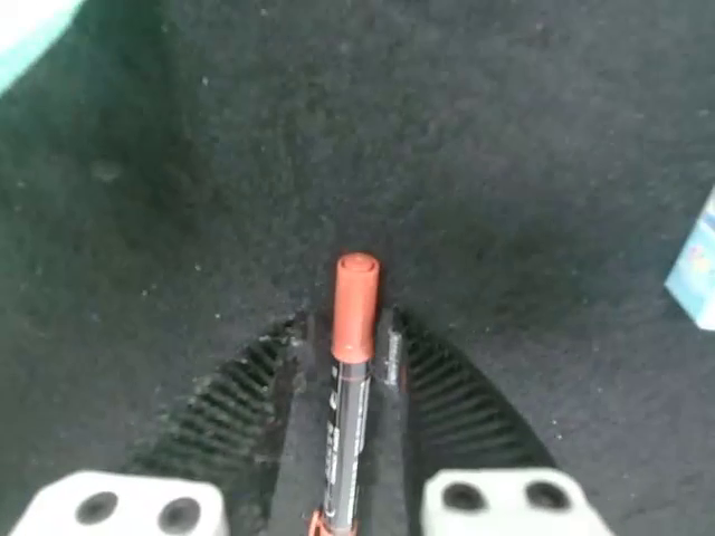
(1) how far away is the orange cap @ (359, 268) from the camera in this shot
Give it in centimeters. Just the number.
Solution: 13.4
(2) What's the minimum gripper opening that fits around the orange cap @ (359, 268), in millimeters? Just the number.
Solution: 11
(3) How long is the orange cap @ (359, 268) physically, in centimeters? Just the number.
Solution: 3.1
